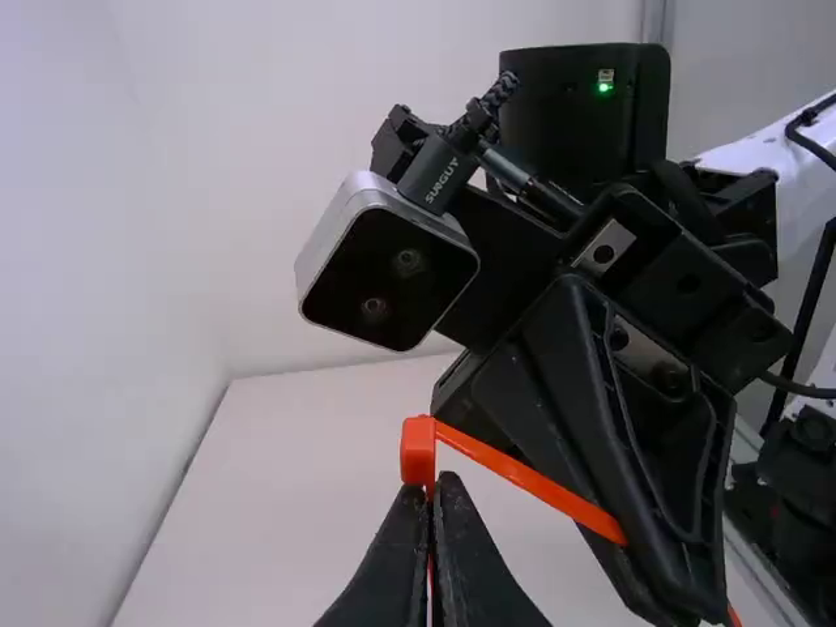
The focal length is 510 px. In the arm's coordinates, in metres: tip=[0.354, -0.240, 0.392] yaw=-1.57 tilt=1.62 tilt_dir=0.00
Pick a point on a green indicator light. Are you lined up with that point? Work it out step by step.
Green indicator light: pixel (602, 88)
Where the gripper would land if it went straight down: (431, 503)
Error right in the image ≈ 0.078 m
Error up in the image ≈ 0.149 m
Image right, in the arm's axes = (cos(yaw), sin(yaw)) = (cos(-1.57), sin(-1.57)) = (0.001, -1.000)
Image up, in the arm's axes = (-sin(yaw), cos(yaw)) = (1.000, 0.001)
Move = error right * image right + error up * image up = 0.078 * (0.001, -1.000) + 0.149 * (1.000, 0.001) = (0.149, -0.078) m
Target = tip + move = (0.354, -0.240) + (0.149, -0.078) = (0.503, -0.318) m
Length of the move = sqrt(0.149^2 + (-0.078)^2) = 0.168 m
Lined up (within 0.02 m)? 0.168 >= 0.02, so no
